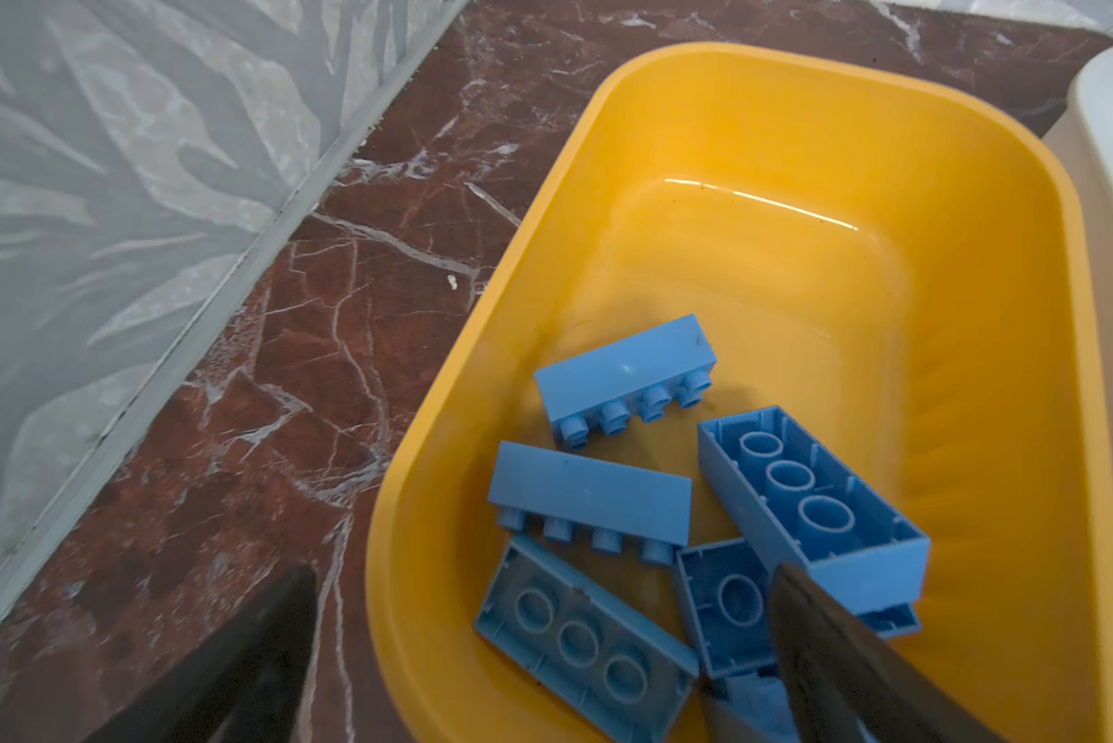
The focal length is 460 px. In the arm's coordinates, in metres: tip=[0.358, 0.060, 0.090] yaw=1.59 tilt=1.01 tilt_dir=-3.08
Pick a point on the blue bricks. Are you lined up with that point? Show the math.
Blue bricks: at (625, 380)
Going straight down, the gripper lands at: (549, 609)
Error right in the picture ≈ 0.029 m
Error up in the picture ≈ 0.066 m
Picture right, in the arm's axes = (cos(yaw), sin(yaw)) = (cos(1.59), sin(1.59)) = (-0.019, 1.000)
Picture up, in the arm's axes = (-sin(yaw), cos(yaw)) = (-1.000, -0.019)
Move = error right × picture right + error up × picture up = 0.029 × (-0.019, 1.000) + 0.066 × (-1.000, -0.019) = (-0.067, 0.028) m
Goal = tip + move = (0.358, 0.060) + (-0.067, 0.028) = (0.291, 0.088) m
Distance to move = √((-0.067)² + 0.028²) = 0.073 m
Lined up (within 0.02 m)? 0.073 ≥ 0.02, so no
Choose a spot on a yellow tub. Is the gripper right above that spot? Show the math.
Yellow tub: at (949, 351)
Going straight down, the gripper lands at: (549, 609)
Error right in the picture ≈ 0.155 m
Error up in the picture ≈ 0.079 m
Picture right, in the arm's axes = (cos(yaw), sin(yaw)) = (cos(1.59), sin(1.59)) = (-0.019, 1.000)
Picture up, in the arm's axes = (-sin(yaw), cos(yaw)) = (-1.000, -0.019)
Move = error right × picture right + error up × picture up = 0.155 × (-0.019, 1.000) + 0.079 × (-1.000, -0.019) = (-0.082, 0.153) m
Goal = tip + move = (0.358, 0.060) + (-0.082, 0.153) = (0.276, 0.213) m
Distance to move = √((-0.082)² + 0.153²) = 0.174 m
Lined up (within 0.02 m)? 0.174 ≥ 0.02, so no
